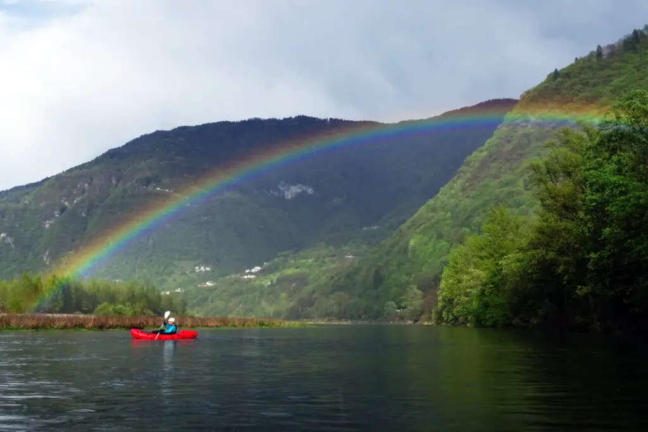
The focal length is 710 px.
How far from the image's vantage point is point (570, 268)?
78.5 metres

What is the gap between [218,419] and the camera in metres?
22.7

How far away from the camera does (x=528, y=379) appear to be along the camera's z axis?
33.6m

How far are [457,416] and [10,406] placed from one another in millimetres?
16090

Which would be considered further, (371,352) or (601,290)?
(601,290)

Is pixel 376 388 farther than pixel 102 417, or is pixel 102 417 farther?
pixel 376 388

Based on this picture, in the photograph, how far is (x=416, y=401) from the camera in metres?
26.6

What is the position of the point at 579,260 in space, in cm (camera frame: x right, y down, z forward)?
(2797, 485, 7756)

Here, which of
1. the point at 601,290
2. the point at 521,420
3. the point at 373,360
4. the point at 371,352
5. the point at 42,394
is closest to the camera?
the point at 521,420

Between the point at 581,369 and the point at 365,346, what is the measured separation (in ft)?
110

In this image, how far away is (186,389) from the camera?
31.2 metres

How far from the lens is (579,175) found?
253 ft

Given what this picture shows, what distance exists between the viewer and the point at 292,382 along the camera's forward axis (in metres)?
34.0

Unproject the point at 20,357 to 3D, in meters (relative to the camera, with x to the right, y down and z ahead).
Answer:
(-22.13, 10.34, 51.66)

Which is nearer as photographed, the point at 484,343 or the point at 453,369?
the point at 453,369

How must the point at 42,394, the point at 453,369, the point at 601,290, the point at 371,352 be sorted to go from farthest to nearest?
the point at 601,290
the point at 371,352
the point at 453,369
the point at 42,394

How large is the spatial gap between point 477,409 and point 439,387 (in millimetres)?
6905

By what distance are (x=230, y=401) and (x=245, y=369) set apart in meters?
15.3

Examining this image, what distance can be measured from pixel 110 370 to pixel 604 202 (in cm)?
4433

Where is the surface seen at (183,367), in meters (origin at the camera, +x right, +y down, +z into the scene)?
(-8.68, 9.36, 43.66)

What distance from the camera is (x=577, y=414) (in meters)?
22.8

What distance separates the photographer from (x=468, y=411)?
23.8 metres

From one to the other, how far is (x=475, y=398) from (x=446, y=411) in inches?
134
